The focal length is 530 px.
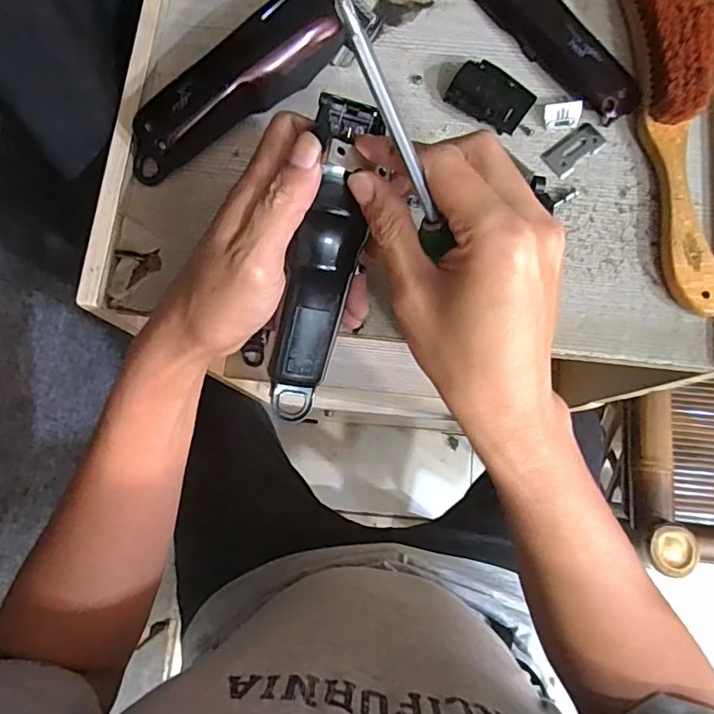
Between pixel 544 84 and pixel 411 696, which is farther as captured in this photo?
pixel 544 84

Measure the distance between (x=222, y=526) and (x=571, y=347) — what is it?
1.663ft

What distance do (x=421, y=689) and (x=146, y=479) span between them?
0.20 metres

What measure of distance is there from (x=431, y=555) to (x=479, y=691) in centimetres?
25.8

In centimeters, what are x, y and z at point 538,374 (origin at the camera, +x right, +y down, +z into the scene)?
(8.5, 0.8, 25.0)

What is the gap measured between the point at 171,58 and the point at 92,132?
0.08 metres

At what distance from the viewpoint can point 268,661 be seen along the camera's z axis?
0.33 metres

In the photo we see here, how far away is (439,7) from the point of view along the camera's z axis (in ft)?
1.20

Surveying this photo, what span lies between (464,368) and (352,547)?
1.328ft

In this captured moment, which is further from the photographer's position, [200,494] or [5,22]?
[200,494]

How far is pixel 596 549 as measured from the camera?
281mm

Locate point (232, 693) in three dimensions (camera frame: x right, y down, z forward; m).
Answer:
(-0.067, 0.179, 0.289)

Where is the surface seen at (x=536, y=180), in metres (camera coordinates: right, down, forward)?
(0.113, -0.111, 0.331)

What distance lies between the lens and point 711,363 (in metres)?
0.32

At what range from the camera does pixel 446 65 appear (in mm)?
357

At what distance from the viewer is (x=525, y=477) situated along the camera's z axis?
10.19 inches

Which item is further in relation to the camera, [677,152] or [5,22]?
[677,152]

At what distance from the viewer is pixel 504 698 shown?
0.33 m

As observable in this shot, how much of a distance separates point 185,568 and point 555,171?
0.58 meters

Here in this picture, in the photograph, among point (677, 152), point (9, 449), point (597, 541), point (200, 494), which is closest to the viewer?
point (597, 541)

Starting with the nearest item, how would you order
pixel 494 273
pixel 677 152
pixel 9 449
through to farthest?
1. pixel 494 273
2. pixel 677 152
3. pixel 9 449

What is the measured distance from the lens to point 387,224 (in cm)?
25.2

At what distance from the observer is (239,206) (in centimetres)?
26.1
